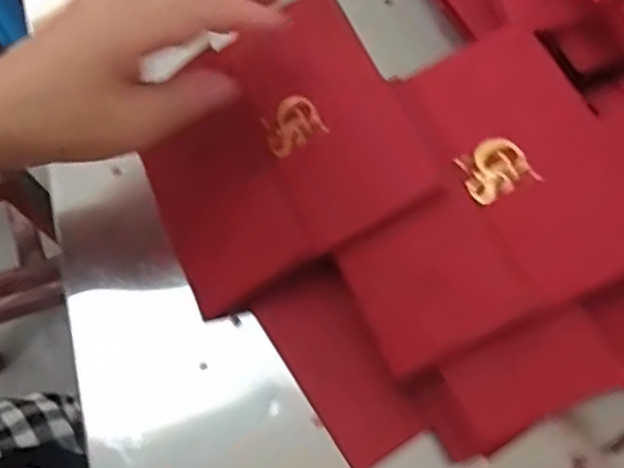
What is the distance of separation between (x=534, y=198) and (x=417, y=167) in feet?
0.186

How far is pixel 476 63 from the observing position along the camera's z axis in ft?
1.142

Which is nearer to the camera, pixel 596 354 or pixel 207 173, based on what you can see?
pixel 596 354

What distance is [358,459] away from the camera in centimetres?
32.4

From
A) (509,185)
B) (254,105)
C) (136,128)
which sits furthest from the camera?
(254,105)

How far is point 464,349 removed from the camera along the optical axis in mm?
302

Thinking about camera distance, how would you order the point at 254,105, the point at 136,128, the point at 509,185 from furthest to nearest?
the point at 254,105
the point at 509,185
the point at 136,128

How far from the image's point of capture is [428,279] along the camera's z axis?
310 mm

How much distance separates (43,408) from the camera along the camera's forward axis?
0.474m

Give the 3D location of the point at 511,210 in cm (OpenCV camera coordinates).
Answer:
(9.5, -1.1, 32.5)

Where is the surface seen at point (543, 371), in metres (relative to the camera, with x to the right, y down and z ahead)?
(0.101, 0.060, 0.296)

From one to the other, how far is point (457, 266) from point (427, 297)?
0.78 inches

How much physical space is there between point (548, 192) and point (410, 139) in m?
0.070

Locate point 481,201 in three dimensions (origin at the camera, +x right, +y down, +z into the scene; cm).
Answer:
(8.2, -1.5, 32.8)

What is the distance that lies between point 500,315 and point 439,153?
86mm

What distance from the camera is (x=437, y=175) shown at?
33.1cm

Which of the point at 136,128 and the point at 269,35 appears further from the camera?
the point at 269,35

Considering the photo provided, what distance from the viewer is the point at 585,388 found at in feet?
0.974

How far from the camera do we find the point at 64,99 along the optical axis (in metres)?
0.274

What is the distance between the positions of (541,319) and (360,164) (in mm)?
112

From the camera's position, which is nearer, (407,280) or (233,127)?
(407,280)

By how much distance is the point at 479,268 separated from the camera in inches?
12.23
